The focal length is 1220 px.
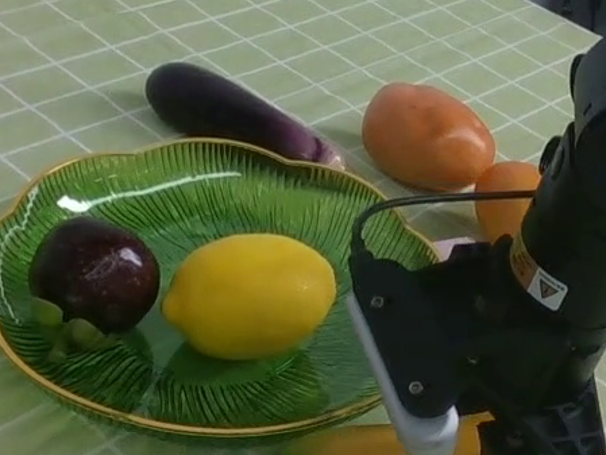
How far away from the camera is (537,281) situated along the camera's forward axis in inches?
19.69

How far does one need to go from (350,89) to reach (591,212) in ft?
1.663

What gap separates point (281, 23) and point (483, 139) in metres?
0.313

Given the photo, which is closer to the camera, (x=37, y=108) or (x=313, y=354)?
(x=313, y=354)

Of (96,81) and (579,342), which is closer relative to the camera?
(579,342)

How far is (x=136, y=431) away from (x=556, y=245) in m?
0.223

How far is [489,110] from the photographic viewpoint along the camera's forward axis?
0.945m

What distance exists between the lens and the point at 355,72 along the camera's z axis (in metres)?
0.985

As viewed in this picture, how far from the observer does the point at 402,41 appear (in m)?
1.040

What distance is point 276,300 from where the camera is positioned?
593mm

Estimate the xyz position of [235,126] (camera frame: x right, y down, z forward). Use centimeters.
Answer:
(-4.1, -6.2, 75.0)

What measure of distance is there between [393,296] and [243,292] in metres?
0.104

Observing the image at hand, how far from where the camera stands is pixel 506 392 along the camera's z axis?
1.715 ft

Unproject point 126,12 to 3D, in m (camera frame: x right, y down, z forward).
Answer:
(-0.144, -0.176, 1.014)

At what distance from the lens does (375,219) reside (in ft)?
2.239

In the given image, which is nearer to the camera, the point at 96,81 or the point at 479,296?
the point at 479,296

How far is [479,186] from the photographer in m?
0.765

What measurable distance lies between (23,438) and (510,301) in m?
0.255

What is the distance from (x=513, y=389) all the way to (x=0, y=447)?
0.825 ft

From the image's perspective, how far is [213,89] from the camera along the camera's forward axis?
0.772 metres

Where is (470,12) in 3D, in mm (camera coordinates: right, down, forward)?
(154, -198, 1113)
